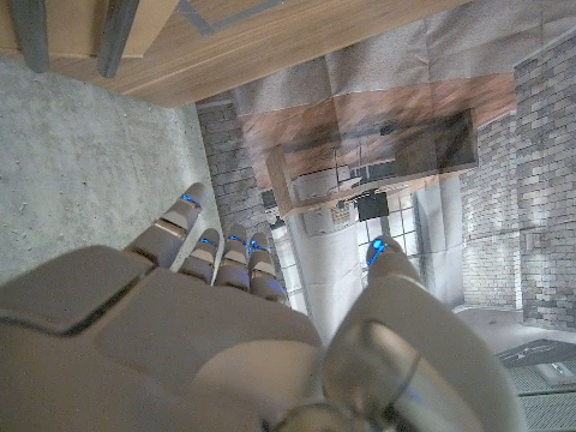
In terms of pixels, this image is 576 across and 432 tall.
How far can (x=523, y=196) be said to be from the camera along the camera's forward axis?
0.621 m

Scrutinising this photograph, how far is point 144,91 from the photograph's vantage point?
0.530m

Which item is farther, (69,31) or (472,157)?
(472,157)

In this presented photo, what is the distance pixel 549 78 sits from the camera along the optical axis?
1.881 ft

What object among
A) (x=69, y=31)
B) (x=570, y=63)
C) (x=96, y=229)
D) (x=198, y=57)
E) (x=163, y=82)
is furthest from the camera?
(x=570, y=63)

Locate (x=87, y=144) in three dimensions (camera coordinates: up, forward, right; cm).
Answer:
(10.5, 42.4, -32.1)

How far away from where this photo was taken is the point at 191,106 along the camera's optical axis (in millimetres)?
678

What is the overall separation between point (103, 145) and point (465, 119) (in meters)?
0.730

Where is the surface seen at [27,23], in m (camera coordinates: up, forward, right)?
(0.120, 0.181, -0.176)

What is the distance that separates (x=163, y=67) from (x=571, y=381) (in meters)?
2.087

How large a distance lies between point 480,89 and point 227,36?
1.771ft

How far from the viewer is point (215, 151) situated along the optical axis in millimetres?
667

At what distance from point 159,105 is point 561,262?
100.9 cm

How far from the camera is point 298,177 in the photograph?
2.209ft

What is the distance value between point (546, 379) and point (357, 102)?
66.59 inches

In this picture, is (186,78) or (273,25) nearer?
(273,25)

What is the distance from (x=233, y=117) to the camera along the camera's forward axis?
652 millimetres

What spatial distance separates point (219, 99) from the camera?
652 millimetres

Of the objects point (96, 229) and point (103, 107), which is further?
point (103, 107)

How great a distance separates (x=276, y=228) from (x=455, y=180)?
439 millimetres

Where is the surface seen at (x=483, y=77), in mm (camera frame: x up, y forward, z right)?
(275, 585, 420)

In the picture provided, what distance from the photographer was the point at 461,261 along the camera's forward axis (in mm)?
663

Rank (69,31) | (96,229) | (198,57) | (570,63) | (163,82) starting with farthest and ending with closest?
(570,63) > (163,82) > (198,57) > (96,229) > (69,31)
